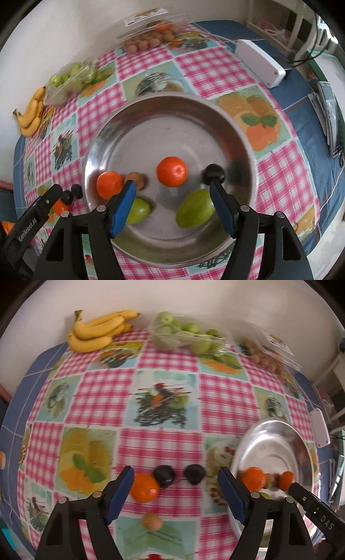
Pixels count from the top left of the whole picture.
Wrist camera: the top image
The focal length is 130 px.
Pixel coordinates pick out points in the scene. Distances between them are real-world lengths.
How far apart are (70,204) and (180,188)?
0.218 meters

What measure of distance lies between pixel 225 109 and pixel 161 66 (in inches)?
6.13

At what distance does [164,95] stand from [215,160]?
114mm

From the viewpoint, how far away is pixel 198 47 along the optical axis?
9.29 inches

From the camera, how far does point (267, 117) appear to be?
0.175m

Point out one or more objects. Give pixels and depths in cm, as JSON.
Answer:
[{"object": "bowl", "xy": [215, 112], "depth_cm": 15.8}]

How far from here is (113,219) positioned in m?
0.065

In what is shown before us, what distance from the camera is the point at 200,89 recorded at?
0.680 ft

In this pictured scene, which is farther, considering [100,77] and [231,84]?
[100,77]

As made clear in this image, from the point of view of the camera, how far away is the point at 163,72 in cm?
22.9

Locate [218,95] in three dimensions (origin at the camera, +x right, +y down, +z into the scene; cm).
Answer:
(7.8, -8.8, 19.9)

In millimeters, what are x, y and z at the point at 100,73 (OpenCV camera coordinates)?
(-193, -200, 276)

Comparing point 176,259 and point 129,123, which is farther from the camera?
point 129,123

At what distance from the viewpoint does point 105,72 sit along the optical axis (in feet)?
0.893

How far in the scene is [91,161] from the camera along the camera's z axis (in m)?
0.176

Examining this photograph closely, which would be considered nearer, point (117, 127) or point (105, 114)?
point (117, 127)

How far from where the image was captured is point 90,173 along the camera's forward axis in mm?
172

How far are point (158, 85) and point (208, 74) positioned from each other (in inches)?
3.84
